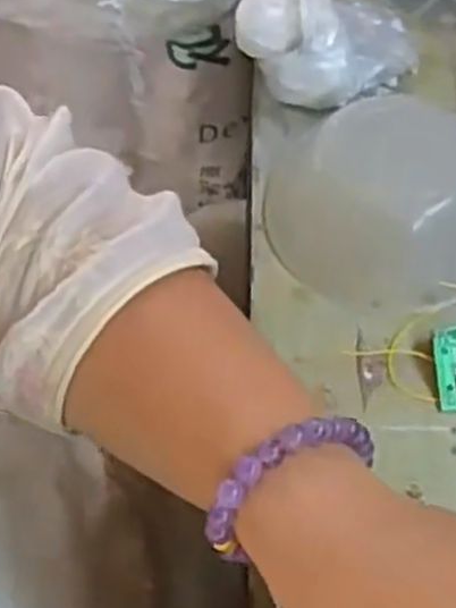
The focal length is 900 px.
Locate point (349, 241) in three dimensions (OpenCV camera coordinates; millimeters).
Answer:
(53, -27, 390)

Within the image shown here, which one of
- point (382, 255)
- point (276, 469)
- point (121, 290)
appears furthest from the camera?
point (382, 255)

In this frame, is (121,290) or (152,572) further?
(152,572)

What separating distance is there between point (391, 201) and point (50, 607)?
0.741ft

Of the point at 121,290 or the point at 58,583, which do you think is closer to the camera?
the point at 121,290

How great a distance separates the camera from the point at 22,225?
12.85 inches

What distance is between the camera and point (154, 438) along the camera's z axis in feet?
1.025

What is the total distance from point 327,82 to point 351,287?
9.6 centimetres

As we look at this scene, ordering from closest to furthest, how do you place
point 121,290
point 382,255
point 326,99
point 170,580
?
1. point 121,290
2. point 382,255
3. point 326,99
4. point 170,580

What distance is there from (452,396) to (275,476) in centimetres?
13.4

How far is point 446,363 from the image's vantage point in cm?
36.5

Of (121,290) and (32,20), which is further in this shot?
(32,20)

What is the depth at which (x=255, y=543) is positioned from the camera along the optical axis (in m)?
0.257

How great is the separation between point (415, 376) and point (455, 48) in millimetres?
191

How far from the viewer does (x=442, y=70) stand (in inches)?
18.12

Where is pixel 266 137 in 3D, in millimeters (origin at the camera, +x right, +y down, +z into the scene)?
(18, -79, 440)

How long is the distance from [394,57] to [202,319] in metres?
0.187

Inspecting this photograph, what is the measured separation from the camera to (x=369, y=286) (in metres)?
0.384

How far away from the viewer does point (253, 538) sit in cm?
25.7

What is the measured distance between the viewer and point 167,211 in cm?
34.9

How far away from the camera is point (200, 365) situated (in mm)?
298

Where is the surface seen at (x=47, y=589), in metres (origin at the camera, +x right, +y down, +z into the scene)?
(-0.078, 0.123, 0.383)

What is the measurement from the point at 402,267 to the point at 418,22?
15.7cm
